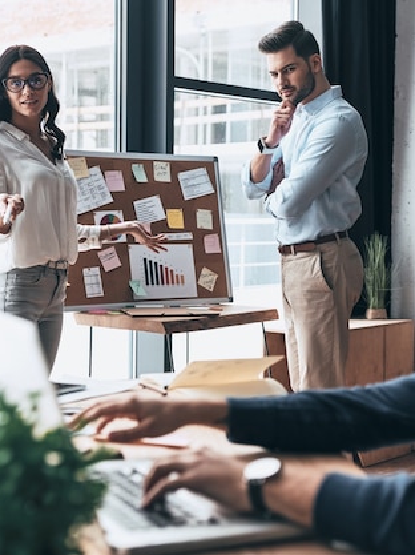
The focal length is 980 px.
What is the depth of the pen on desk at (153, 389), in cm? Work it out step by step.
Endpoints: (139, 383), (166, 392)
Actual size ≈ 5.5 cm
Apparent size = √((166 - 139)² + (392 - 383)²) = 28 px
Depth = focal length × actual size / apparent size = 980 × 5.5 / 28 = 192.5 cm
